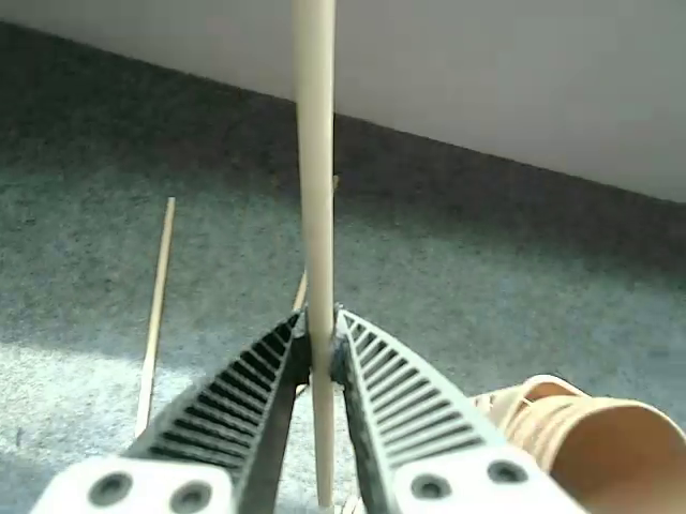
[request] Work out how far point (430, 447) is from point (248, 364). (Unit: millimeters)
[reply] 44
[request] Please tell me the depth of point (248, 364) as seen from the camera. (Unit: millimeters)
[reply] 109
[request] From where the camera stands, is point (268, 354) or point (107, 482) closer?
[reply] point (107, 482)
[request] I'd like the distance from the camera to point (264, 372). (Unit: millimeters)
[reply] 110
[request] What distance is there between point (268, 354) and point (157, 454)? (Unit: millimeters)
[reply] 37
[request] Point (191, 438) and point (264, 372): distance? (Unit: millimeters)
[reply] 26
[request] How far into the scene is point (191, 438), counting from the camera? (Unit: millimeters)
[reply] 86
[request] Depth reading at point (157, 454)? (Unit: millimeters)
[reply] 82
